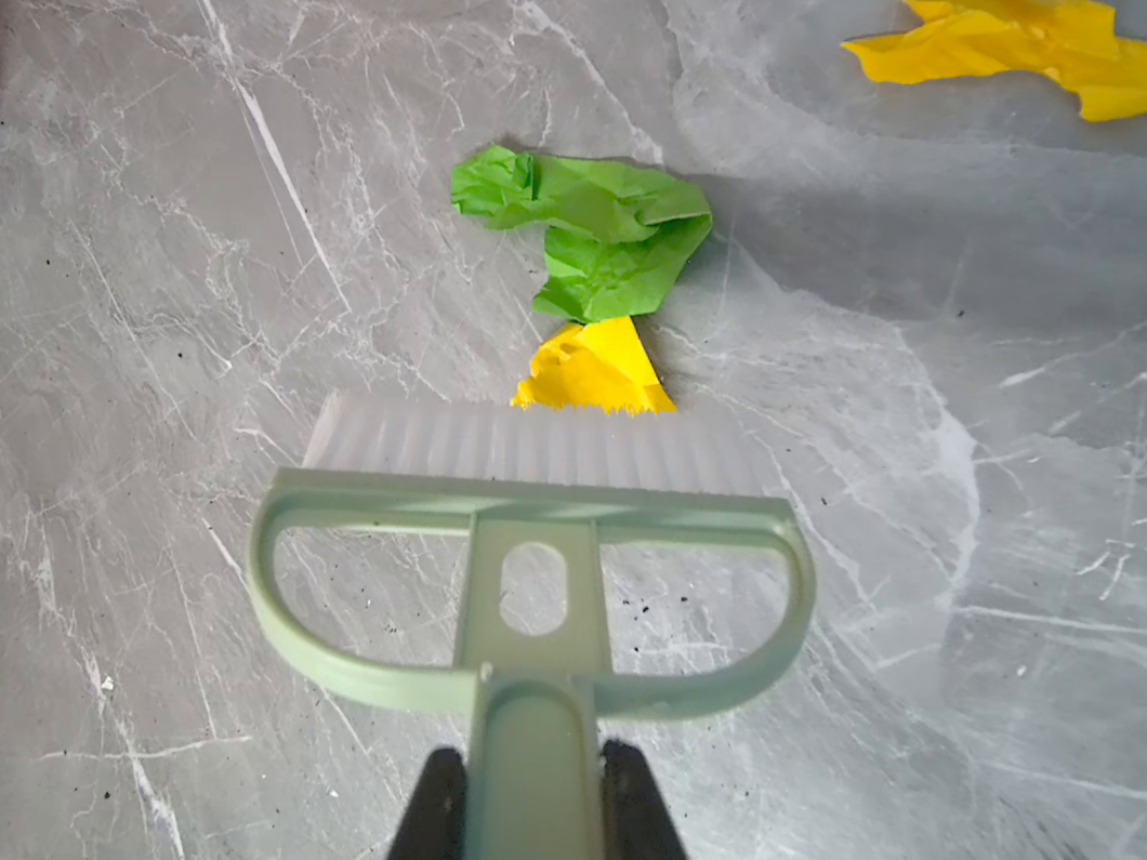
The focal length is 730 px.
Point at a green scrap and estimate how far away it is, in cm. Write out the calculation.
Pixel: (628, 220)
Endpoints: (565, 317), (587, 160)
Apparent size = sqrt((587 - 565)^2 + (317 - 160)^2) = 159 px
Real size: about 5.6 cm
Depth = focal length * real size / apparent size = 730 * 5.6 / 159 = 25.7 cm
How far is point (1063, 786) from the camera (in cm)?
19.4
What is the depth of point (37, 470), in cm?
38.2
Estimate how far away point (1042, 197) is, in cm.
21.3
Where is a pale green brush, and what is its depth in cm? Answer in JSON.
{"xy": [512, 477], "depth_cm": 11.8}
